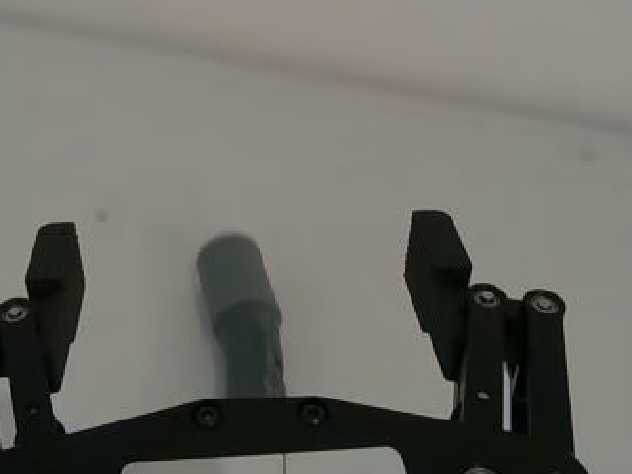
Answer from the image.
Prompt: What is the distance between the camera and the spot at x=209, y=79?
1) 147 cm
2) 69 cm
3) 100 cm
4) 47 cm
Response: 4)

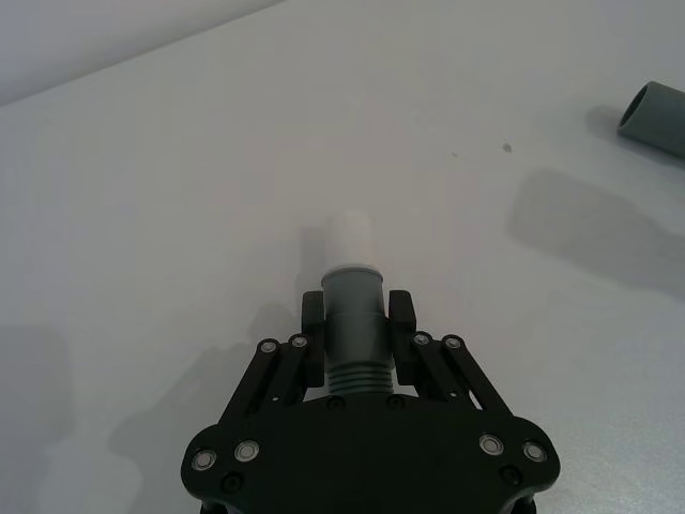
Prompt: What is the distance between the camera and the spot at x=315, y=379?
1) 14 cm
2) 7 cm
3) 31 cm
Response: 1)

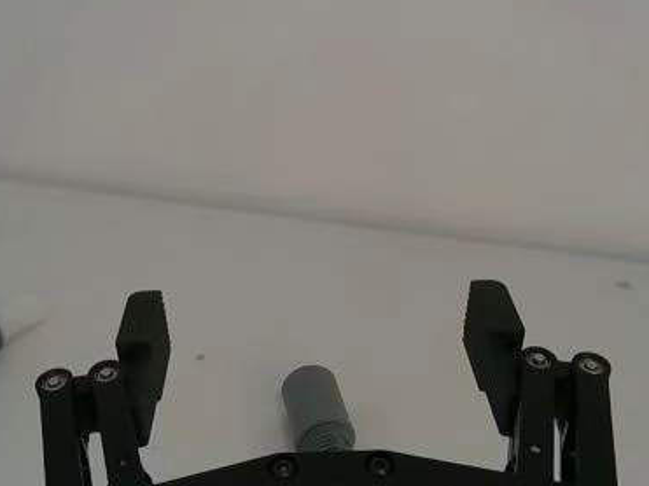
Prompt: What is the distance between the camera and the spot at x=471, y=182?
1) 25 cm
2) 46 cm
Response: 2)

